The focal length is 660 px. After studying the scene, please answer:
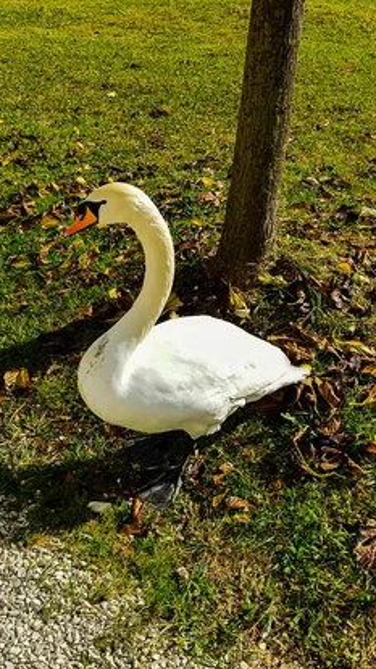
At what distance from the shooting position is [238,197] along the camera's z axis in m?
4.42

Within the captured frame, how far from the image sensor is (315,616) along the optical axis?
2.96m

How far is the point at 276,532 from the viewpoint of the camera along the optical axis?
3.32m

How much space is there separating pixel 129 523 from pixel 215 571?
1.64ft

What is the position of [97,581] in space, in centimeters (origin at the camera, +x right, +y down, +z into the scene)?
(-42, 115, 306)

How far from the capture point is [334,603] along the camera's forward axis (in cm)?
302

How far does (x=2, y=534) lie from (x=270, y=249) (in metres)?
2.58

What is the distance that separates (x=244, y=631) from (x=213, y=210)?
12.6ft

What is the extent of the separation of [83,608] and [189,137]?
614cm

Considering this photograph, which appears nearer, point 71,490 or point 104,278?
point 71,490

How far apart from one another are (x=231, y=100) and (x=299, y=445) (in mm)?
6746

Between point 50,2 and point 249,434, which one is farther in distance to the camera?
point 50,2

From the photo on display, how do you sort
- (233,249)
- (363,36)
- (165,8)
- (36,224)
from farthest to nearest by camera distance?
1. (165,8)
2. (363,36)
3. (36,224)
4. (233,249)

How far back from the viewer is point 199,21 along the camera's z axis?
14136 millimetres

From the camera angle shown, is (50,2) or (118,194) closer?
(118,194)

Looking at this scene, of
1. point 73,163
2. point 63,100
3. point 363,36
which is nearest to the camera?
point 73,163

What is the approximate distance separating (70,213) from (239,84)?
16.9 ft

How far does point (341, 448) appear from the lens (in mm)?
3703

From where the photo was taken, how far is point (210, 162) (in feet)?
23.5

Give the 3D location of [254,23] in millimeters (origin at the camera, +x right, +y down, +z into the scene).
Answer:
(386, -1826, 3943)

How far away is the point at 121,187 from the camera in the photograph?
10.0ft

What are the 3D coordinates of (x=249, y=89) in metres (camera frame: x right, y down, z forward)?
(0.37, -1.49, 4.09)

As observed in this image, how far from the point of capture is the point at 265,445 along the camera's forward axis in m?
3.76
